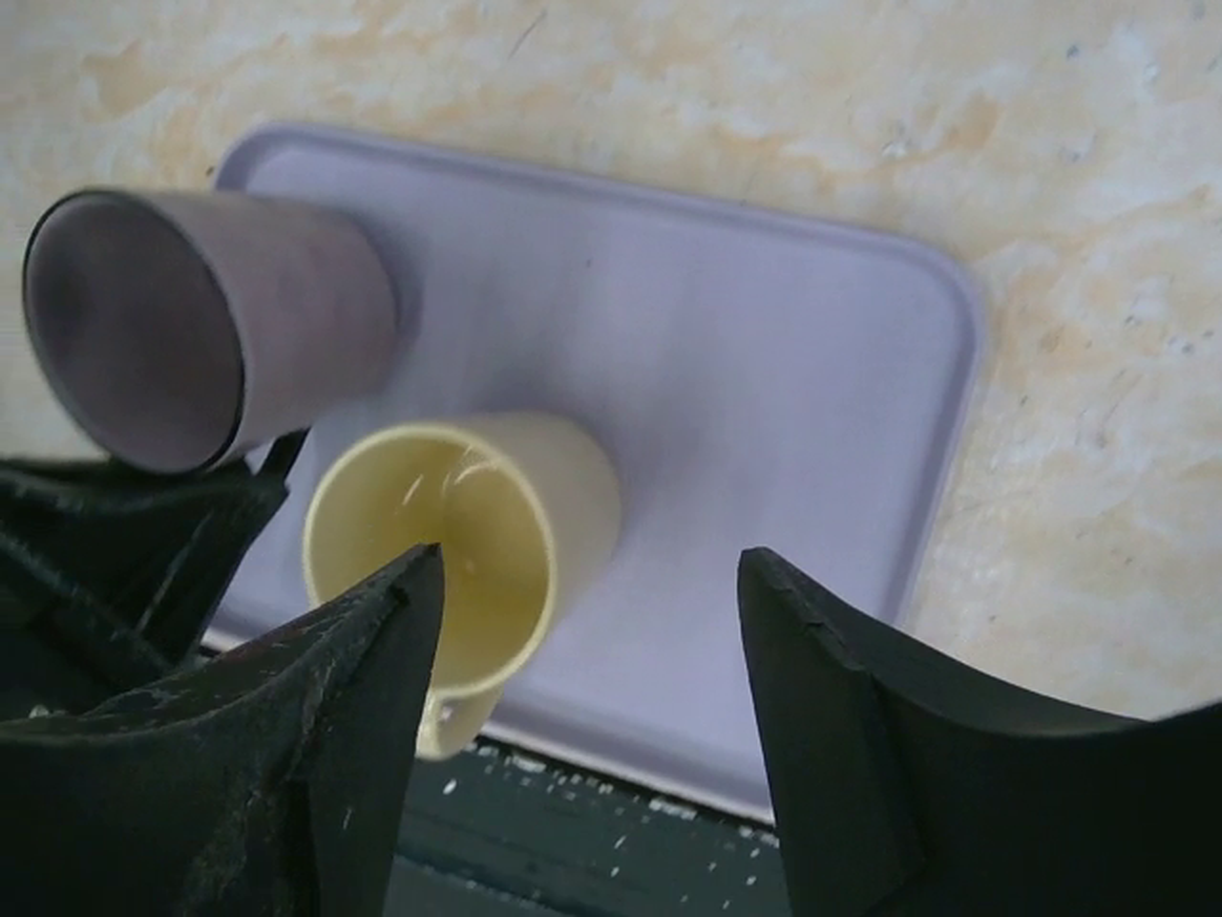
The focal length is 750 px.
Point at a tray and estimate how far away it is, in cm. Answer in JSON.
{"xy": [770, 367], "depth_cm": 28.1}
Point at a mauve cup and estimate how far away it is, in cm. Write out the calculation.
Pixel: (159, 333)
Endpoints: (205, 468), (214, 193)
Size in pixels = sqrt((214 - 205)**2 + (468 - 193)**2) = 275 px
Physical size ~ 8.6 cm
Distance from the camera = focal length * physical size / size in pixels = 750 * 8.6 / 275 = 23.5 cm
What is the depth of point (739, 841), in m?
0.305
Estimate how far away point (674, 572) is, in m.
0.297
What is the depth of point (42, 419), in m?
0.353
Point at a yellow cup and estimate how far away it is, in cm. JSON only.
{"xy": [520, 574], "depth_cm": 29.8}
